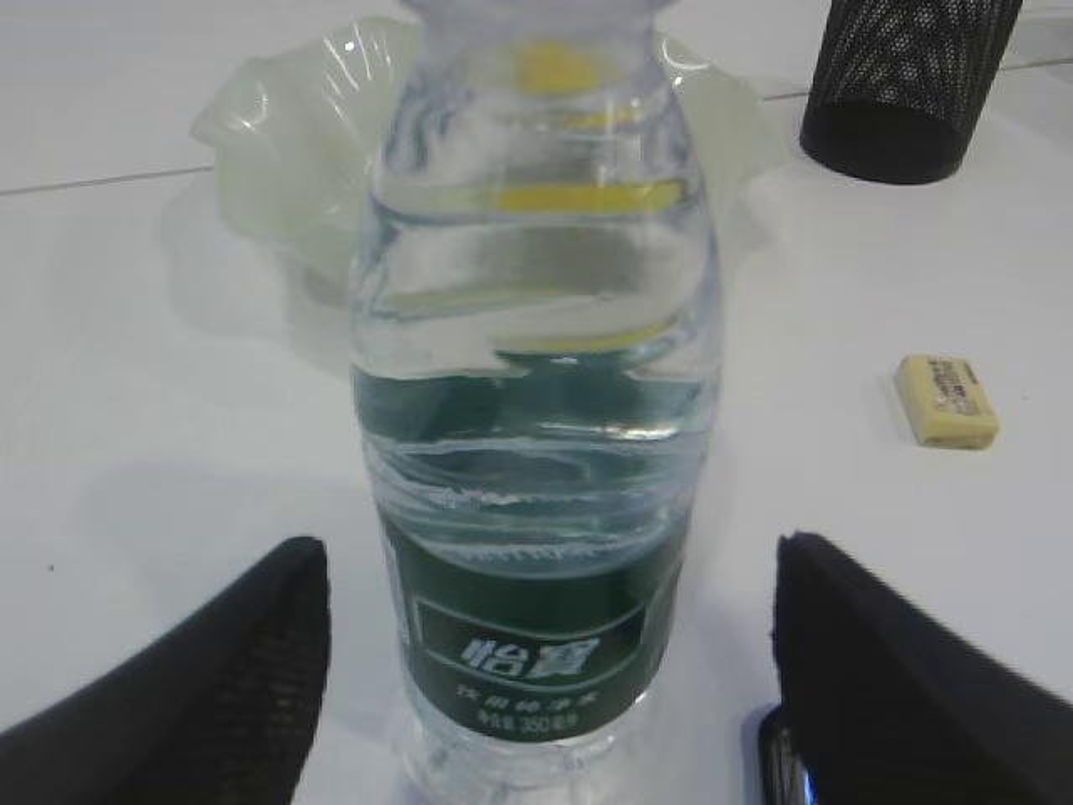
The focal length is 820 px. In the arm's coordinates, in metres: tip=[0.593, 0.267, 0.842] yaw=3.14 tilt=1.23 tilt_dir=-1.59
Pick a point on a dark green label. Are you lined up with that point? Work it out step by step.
Dark green label: at (530, 661)
Spot straight below the gripper: (545, 668)
Offset right in the image ≈ -0.003 m
Offset up in the image ≈ 0.005 m
Image right, in the arm's axes = (cos(yaw), sin(yaw)) = (cos(3.14), sin(3.14)) = (-1.000, 0.002)
Image up, in the arm's axes = (-sin(yaw), cos(yaw)) = (-0.002, -1.000)
Move = offset right × image right + offset up × image up = -0.003 × (-1.000, 0.002) + 0.005 × (-0.002, -1.000) = (0.003, -0.005) m
New position = tip + move = (0.593, 0.267) + (0.003, -0.005) = (0.596, 0.262) m
Length of the move = √(0.003² + (-0.005)²) = 0.006 m
Lined up (within 0.02 m)? 0.006 < 0.02, so yes
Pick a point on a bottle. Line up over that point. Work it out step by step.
Bottle: at (533, 289)
Spot straight below the gripper: (545, 668)
Offset right in the image ≈ -0.002 m
Offset up in the image ≈ 0.169 m
Image right, in the arm's axes = (cos(yaw), sin(yaw)) = (cos(3.14), sin(3.14)) = (-1.000, 0.002)
Image up, in the arm's axes = (-sin(yaw), cos(yaw)) = (-0.002, -1.000)
Move = offset right × image right + offset up × image up = -0.002 × (-1.000, 0.002) + 0.169 × (-0.002, -1.000) = (0.002, -0.169) m
New position = tip + move = (0.593, 0.267) + (0.002, -0.169) = (0.595, 0.098) m
Length of the move = √(0.002² + (-0.169)²) = 0.169 m
Lined up before moving (within 0.02 m)? 0.169 ≥ 0.02, so no
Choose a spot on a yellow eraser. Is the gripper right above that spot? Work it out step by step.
Yellow eraser: at (944, 398)
Spot straight below the gripper: (545, 668)
Offset right in the image ≈ 0.129 m
Offset up in the image ≈ 0.126 m
Image right, in the arm's axes = (cos(yaw), sin(yaw)) = (cos(3.14), sin(3.14)) = (-1.000, 0.002)
Image up, in the arm's axes = (-sin(yaw), cos(yaw)) = (-0.002, -1.000)
Move = offset right × image right + offset up × image up = 0.129 × (-1.000, 0.002) + 0.126 × (-0.002, -1.000) = (-0.129, -0.126) m
New position = tip + move = (0.593, 0.267) + (-0.129, -0.126) = (0.464, 0.141) m
Length of the move = √((-0.129)² + (-0.126)²) = 0.180 m
Lined up (within 0.02 m)? 0.180 ≥ 0.02, so no
